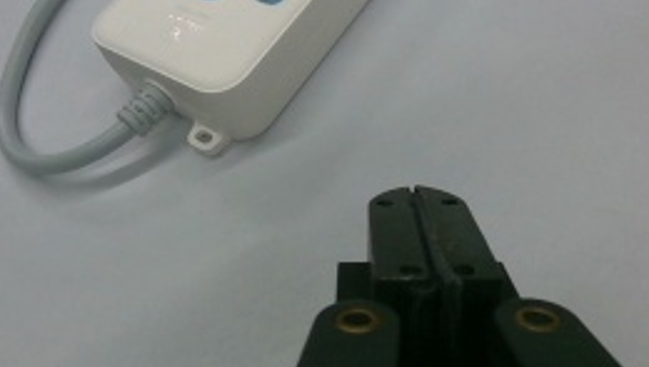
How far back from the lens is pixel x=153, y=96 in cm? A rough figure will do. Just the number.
19
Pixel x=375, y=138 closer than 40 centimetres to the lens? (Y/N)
Y
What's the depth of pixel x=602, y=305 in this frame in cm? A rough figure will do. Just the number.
14
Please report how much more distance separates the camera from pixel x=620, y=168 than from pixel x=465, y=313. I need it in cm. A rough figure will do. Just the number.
9
